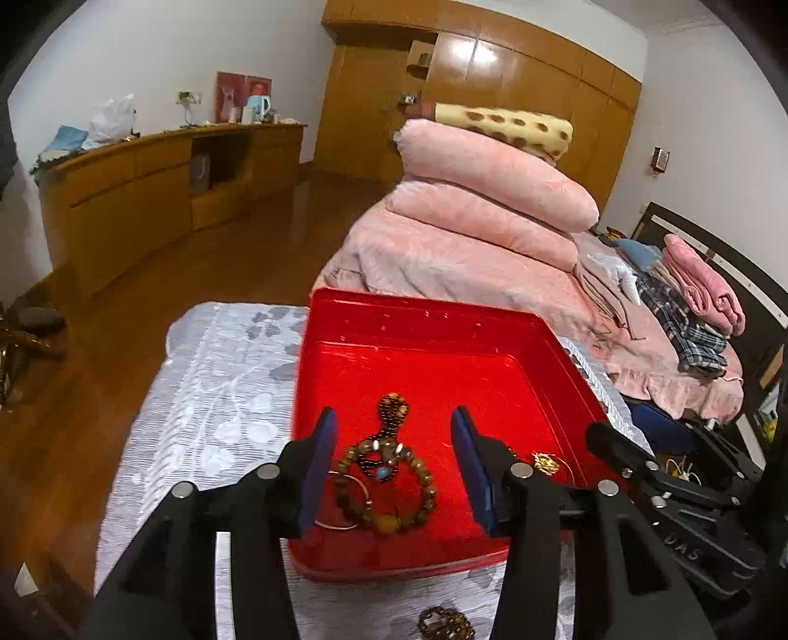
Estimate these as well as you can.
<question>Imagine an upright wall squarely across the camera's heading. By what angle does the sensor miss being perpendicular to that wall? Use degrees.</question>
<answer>55</answer>
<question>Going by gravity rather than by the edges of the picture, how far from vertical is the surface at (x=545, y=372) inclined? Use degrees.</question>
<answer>3</answer>
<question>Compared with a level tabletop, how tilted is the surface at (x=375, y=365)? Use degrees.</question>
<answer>1</answer>
